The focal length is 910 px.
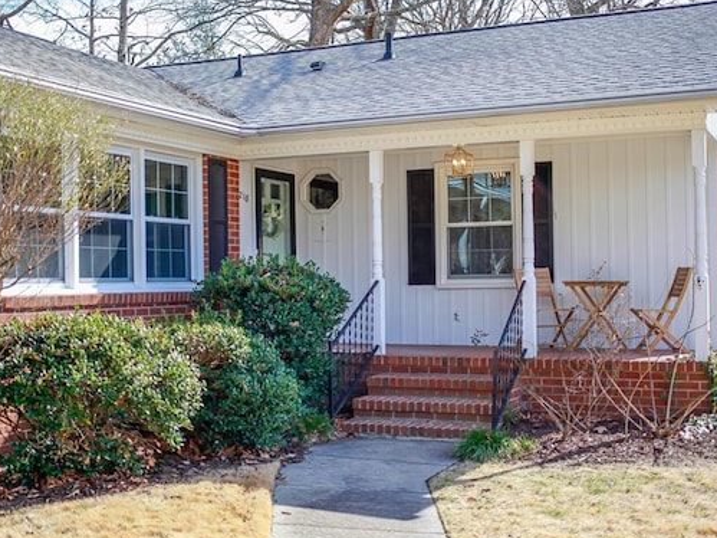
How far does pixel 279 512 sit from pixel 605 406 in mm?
4111

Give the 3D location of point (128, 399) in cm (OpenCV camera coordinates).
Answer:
(-151, 86, 600)

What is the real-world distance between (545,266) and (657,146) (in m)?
1.77

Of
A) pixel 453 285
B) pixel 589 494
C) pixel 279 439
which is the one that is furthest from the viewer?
pixel 453 285

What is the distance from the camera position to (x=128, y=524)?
5.17m

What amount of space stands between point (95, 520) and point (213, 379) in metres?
1.96

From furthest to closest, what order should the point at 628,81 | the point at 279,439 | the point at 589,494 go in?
the point at 628,81 > the point at 279,439 > the point at 589,494

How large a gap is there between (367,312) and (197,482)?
3787 millimetres

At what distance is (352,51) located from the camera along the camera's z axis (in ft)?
41.1

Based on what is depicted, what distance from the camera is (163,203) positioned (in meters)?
9.26

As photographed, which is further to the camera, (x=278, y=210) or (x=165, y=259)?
(x=278, y=210)

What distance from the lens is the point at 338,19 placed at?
70.7 feet

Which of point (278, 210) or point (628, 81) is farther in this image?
point (278, 210)

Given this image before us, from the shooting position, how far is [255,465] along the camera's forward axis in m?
6.82

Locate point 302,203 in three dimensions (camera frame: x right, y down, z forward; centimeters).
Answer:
(-70, -82, 1137)

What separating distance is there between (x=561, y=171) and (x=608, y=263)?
1161 mm

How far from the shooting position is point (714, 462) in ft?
23.1

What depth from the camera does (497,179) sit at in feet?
34.7

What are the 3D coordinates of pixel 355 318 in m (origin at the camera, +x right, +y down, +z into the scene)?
(-0.03, 0.54, 9.99)

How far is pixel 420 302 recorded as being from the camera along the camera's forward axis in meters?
10.8

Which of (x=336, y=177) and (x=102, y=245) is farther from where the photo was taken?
(x=336, y=177)

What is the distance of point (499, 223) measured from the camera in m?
10.5

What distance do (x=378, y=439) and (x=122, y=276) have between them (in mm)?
2895
